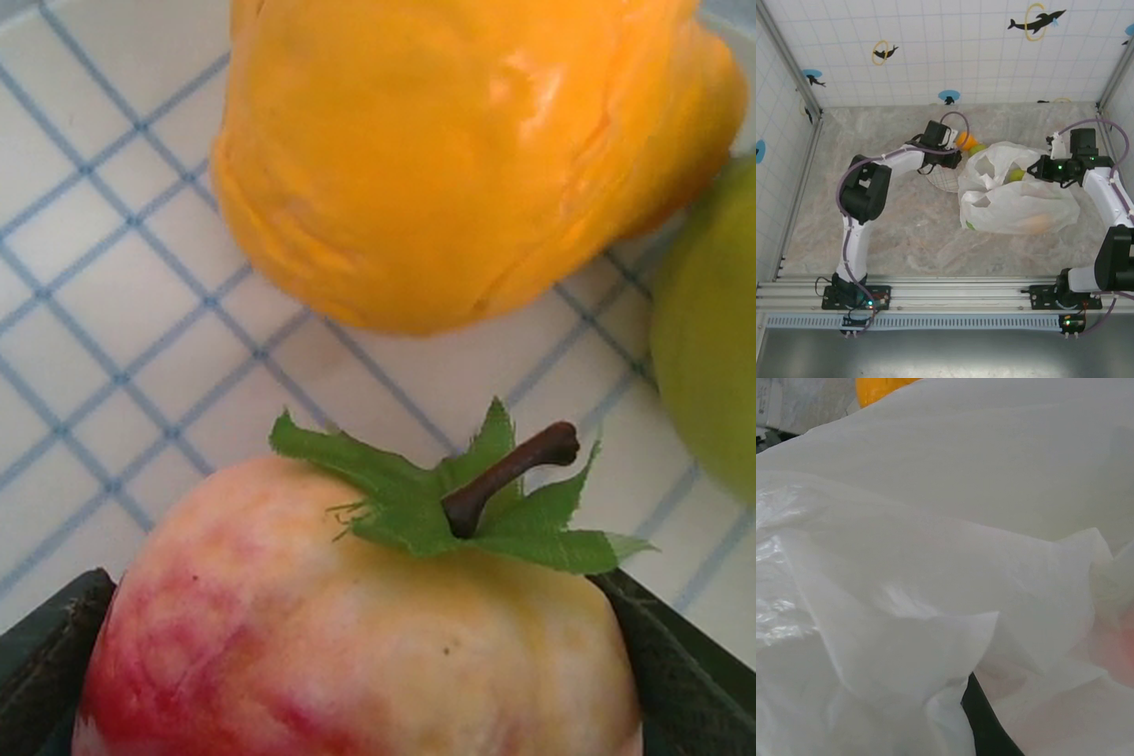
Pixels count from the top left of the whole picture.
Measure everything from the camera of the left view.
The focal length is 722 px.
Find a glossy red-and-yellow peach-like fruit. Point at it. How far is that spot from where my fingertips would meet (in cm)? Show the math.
Where the fingertips would meet: pixel (347, 607), depth ≈ 9.6 cm
Glossy red-and-yellow peach-like fruit: pixel (359, 650), depth ≈ 6.5 cm
Forward = object depth − fingertip depth = 6.5 − 9.6 = -3.1 cm
Right of the fingertips ≈ 0.1 cm
Down from the fingertips ≈ -0.6 cm
Total distance = √(forward² + right² + down²) = √((-3.1)² + 0.1² + (-0.6)²) = 3.2 cm
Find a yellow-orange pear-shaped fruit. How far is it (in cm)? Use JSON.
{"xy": [469, 99], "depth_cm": 7.7}
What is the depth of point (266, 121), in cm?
8.4
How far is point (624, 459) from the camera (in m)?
0.13
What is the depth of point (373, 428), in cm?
12.2
